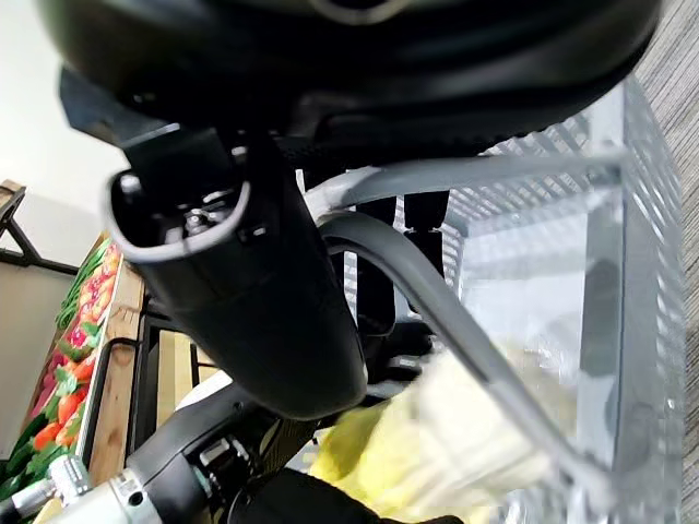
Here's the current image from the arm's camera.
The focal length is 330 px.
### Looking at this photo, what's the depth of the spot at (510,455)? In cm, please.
17.4 cm

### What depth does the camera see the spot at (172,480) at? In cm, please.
15.6 cm

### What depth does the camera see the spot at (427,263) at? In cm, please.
10.1 cm

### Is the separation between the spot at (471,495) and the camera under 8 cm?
No

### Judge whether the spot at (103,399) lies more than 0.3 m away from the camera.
Yes

